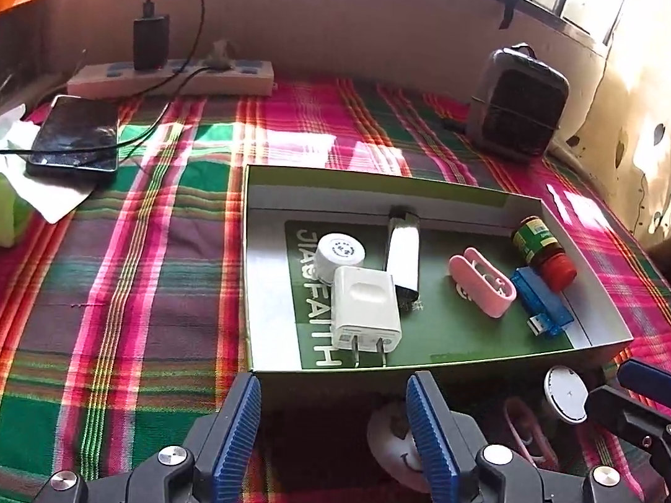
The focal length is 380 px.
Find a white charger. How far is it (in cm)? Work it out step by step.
Pixel: (364, 297)
Opposite edges: (366, 268), (366, 351)
Apparent span = 351 − 268 = 83 px
Physical span ≈ 4.4 cm
Distance from the camera = focal length × physical span / apparent span = 380 × 4.4 / 83 = 20.1 cm
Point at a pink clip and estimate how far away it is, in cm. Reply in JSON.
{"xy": [474, 274], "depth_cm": 23.0}
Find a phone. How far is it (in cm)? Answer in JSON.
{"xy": [78, 126], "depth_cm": 26.1}
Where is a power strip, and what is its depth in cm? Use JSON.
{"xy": [99, 82], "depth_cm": 33.7}
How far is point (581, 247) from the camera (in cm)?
33.0
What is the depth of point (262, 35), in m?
0.460
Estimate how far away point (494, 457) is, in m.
0.074
